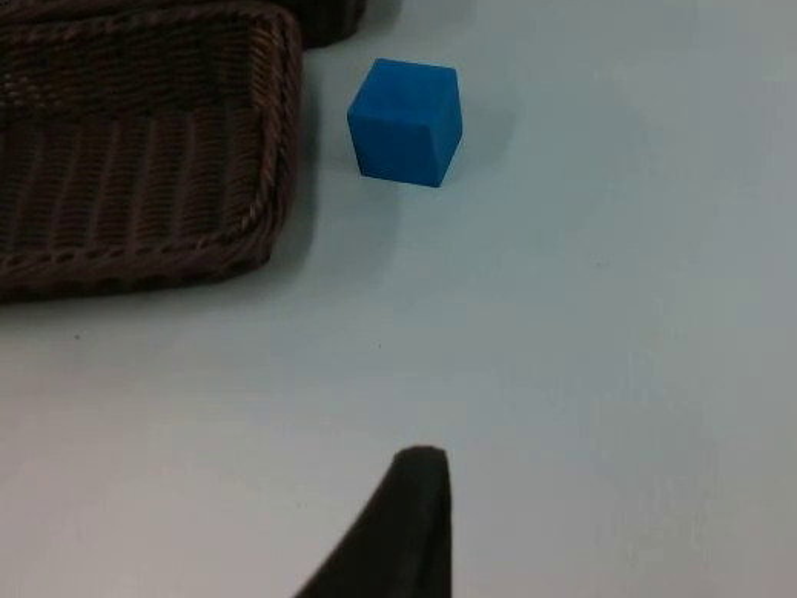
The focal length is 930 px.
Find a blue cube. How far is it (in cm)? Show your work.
Pixel: (406, 125)
Endpoints: (397, 180), (413, 63)
Size in pixels = √((413 − 397)² + (180 − 63)²) = 118 px
Real size ≈ 6.7 cm
Depth = focal length × real size / size in pixels = 930 × 6.7 / 118 = 52.8 cm
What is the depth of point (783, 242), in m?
0.494
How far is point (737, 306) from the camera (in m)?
0.470
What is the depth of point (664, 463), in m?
0.418
